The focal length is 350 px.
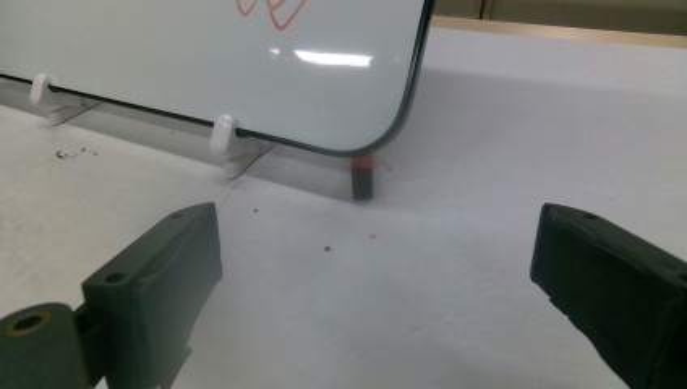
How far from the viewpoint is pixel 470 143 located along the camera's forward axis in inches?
8.71

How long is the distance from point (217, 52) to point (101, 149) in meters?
0.113

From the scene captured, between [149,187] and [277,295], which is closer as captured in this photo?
[277,295]

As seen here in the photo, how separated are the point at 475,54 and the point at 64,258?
0.334 metres

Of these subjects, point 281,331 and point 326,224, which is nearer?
point 281,331

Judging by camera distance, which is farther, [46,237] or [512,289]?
[46,237]

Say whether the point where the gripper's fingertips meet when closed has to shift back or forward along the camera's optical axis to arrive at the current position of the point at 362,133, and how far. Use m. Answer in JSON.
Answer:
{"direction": "forward", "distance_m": 0.045}

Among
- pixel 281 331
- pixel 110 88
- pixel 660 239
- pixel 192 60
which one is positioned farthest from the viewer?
pixel 110 88

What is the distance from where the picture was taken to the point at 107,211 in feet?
0.620

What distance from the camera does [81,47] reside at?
0.756 feet

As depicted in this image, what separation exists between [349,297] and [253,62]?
125 millimetres

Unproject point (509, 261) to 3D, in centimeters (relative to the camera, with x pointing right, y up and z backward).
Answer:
(7.4, -3.0, -15.6)

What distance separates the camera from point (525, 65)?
0.972 feet

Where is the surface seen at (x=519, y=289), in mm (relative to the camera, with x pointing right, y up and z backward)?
(73, -40, -146)

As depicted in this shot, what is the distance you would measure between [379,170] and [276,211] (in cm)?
6.4

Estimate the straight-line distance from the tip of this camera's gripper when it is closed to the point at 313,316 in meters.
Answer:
0.055

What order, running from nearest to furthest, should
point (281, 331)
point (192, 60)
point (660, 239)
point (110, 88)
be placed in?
point (281, 331) → point (660, 239) → point (192, 60) → point (110, 88)

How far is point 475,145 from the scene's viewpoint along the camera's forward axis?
0.219 metres

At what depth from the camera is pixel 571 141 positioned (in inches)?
8.55

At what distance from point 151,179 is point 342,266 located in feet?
0.427

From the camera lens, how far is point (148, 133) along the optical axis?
244mm

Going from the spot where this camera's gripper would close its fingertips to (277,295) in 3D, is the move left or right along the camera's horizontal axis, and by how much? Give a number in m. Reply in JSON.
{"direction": "left", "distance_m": 0.036}

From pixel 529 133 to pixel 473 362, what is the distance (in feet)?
0.521

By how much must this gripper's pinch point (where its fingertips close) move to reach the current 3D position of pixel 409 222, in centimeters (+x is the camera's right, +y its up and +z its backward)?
(2.4, -0.8, -6.3)

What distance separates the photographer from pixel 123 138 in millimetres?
241

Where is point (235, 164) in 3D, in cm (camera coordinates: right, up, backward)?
(-5.9, 1.6, -19.5)

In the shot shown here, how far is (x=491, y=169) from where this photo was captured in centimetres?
20.2
